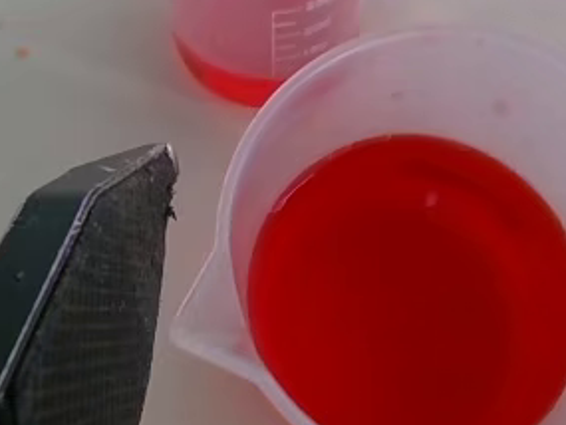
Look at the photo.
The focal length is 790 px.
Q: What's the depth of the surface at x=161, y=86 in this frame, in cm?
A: 27.4 centimetres.
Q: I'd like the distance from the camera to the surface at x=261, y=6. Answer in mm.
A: 221 millimetres.
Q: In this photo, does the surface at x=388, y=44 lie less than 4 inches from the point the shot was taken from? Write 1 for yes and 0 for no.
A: 0
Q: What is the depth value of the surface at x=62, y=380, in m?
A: 0.069 metres.
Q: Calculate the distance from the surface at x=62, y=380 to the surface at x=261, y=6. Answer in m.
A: 0.169 metres.
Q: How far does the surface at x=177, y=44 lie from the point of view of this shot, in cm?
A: 26.8 centimetres.
